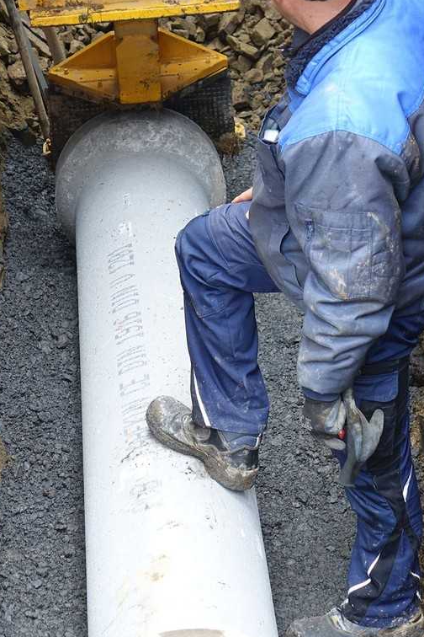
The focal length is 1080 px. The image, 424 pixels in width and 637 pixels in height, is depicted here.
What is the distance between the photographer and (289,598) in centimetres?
393

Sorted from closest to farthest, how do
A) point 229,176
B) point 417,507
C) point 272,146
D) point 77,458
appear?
point 272,146 → point 417,507 → point 77,458 → point 229,176

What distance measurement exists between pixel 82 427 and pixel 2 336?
34.5 inches

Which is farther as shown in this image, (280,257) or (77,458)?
(77,458)

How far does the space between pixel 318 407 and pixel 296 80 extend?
0.91 meters

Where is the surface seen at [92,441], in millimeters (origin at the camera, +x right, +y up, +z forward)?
(-425, -437, 3855)

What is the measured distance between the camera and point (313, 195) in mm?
2736

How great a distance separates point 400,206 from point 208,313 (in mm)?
870

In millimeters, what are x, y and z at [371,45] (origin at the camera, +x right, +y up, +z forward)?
(419, 717, 2825)

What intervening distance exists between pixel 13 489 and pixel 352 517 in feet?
4.30

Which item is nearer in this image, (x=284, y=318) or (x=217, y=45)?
(x=284, y=318)

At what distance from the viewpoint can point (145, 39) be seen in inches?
188

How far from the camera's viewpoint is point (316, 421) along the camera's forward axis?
10.1ft

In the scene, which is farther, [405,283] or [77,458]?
[77,458]

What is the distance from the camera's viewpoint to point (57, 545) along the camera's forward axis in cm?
403

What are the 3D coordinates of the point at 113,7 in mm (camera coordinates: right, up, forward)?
(-388, 1231, 4252)

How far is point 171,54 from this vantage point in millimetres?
5216

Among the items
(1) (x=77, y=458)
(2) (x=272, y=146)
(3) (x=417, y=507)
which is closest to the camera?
(2) (x=272, y=146)

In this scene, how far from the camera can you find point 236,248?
3.42 m

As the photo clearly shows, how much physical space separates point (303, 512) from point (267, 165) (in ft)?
5.52

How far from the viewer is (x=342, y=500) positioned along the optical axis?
13.9 ft

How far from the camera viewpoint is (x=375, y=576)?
3.59m

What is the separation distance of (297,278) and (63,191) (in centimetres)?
208
